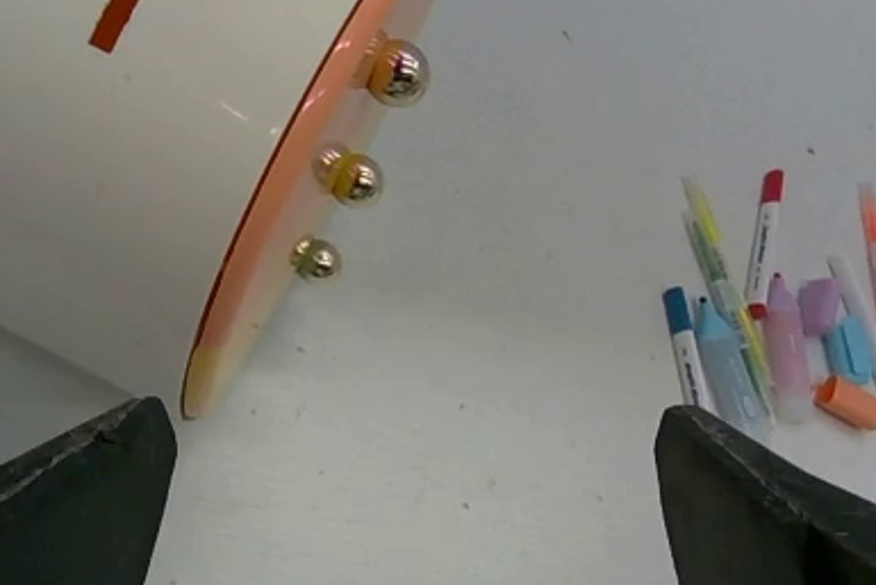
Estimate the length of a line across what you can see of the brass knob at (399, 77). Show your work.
Physical span ≈ 2.2 cm
Endpoints: (392, 106), (408, 42)
Span in pixels = √((408 − 392)² + (106 − 42)²) = 66 px
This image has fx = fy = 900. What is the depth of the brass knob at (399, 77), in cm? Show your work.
Depth = focal length × physical span ÷ span in pixels = 900 × 2.2 ÷ 66 = 30.0 cm
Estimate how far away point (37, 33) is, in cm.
24.4
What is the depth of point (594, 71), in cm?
62.8
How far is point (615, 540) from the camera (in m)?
0.503
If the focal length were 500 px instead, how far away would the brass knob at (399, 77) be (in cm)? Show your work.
Depth = focal length × physical span ÷ span in pixels = 500 × 2.2 ÷ 66 = 16.7 cm
